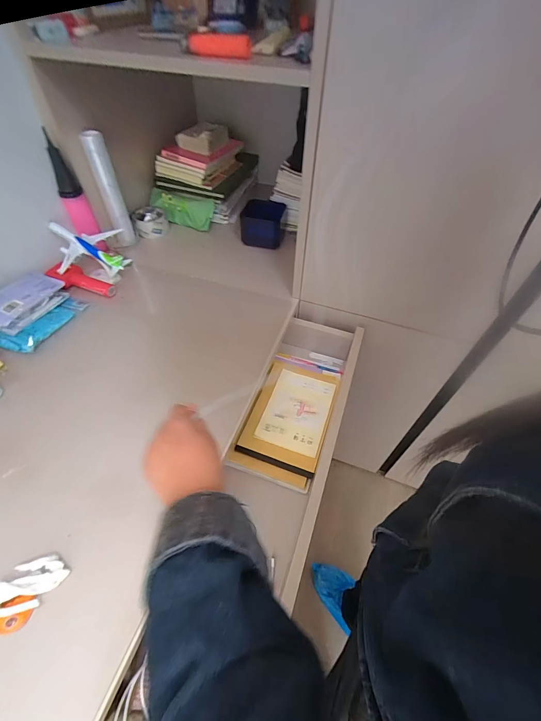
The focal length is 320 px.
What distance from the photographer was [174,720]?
165mm

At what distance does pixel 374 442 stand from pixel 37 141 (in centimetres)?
120.3

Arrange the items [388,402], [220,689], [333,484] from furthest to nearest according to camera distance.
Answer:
[333,484] > [388,402] > [220,689]

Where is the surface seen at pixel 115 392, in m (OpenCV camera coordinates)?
(-0.381, 0.080, 0.792)

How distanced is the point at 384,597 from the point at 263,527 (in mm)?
295

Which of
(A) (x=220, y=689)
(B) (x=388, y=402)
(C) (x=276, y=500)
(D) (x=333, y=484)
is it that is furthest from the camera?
(D) (x=333, y=484)

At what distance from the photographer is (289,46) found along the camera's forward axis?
49.6 centimetres

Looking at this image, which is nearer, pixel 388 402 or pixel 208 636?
pixel 208 636

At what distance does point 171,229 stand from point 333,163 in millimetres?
630

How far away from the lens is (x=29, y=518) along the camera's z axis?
0.678 meters

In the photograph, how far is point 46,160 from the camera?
0.654m

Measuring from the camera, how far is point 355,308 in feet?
2.312

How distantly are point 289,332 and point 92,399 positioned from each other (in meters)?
0.497

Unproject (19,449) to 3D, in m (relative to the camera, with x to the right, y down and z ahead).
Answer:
(-0.529, 0.189, 0.678)

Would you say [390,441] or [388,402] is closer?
[388,402]

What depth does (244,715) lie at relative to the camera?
6.24 inches

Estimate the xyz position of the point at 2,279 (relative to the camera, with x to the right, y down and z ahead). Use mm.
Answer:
(-514, -156, 615)

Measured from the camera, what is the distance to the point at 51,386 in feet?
2.301

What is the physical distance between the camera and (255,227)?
83.9 centimetres

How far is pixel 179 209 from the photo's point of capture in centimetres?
88.1

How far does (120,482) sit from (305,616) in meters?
0.712

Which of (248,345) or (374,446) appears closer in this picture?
(248,345)

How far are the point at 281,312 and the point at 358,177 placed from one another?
0.407m
